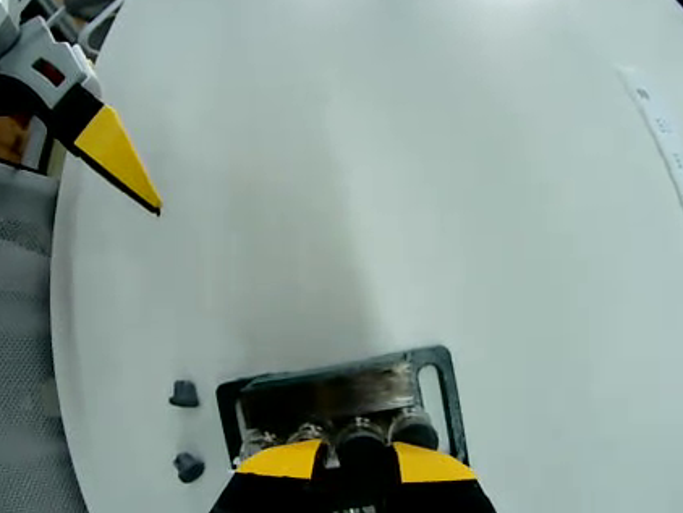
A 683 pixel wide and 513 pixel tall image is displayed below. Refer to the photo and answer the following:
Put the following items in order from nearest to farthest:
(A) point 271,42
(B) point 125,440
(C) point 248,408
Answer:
1. (C) point 248,408
2. (B) point 125,440
3. (A) point 271,42

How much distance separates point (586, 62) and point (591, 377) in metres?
0.309

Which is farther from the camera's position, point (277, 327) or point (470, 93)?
point (470, 93)

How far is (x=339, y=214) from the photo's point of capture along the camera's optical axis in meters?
0.212

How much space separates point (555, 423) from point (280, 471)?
0.186 meters

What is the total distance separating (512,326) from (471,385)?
4.5cm

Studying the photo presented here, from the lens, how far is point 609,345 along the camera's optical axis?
0.180m

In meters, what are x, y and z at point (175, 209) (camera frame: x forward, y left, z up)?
(0.221, 0.116, 0.034)

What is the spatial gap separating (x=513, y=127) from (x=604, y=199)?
0.302 feet

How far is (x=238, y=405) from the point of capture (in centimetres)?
18.1

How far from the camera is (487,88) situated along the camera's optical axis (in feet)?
0.774

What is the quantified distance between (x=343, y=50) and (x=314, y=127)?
0.086m

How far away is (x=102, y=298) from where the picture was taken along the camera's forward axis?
0.679ft

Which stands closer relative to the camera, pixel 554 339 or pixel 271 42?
pixel 554 339

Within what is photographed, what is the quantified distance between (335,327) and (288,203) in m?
0.084

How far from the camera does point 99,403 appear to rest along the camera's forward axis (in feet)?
0.613

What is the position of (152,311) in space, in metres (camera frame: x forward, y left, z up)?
(0.203, 0.126, -0.035)

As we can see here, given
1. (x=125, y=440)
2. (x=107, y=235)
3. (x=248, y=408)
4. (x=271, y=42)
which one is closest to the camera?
(x=248, y=408)

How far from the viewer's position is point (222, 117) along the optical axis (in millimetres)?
239

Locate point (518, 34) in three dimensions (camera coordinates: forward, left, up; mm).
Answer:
(256, -172, 225)

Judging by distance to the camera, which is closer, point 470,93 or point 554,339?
point 554,339

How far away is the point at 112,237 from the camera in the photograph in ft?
0.719

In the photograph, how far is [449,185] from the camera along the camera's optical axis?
0.214 m
